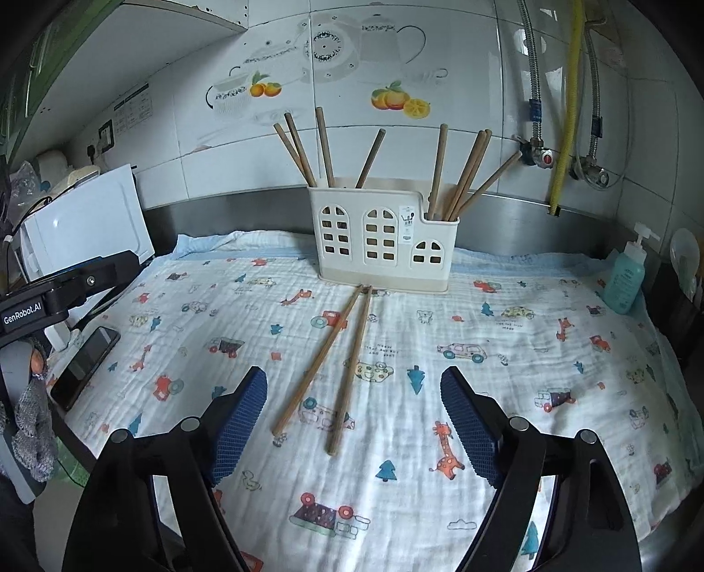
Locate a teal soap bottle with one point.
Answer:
[624,281]

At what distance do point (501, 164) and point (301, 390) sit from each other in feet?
1.569

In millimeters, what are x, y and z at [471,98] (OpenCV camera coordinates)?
(204, -340, 330)

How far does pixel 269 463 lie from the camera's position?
0.612 ft

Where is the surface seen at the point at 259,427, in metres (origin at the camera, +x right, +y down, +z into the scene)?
(-0.083, 0.115, 0.215)

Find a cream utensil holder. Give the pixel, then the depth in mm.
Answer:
[383,237], 335 mm

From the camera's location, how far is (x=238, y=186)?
496 millimetres

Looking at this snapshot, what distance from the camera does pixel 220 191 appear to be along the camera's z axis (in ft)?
1.664

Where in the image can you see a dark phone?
(83, 365)

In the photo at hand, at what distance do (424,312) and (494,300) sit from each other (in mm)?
109

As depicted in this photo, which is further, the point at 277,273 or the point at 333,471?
the point at 277,273

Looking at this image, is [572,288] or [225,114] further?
[225,114]

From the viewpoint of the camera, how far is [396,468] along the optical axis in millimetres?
181

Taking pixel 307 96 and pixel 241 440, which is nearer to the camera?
pixel 241 440

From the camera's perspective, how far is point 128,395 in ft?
0.741

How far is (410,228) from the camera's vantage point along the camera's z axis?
1.040 ft

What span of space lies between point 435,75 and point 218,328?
518 millimetres

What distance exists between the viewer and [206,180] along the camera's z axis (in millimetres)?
493

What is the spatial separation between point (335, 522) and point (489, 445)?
5.99 inches

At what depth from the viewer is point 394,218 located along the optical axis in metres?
0.313

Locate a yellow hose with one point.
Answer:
(571, 105)
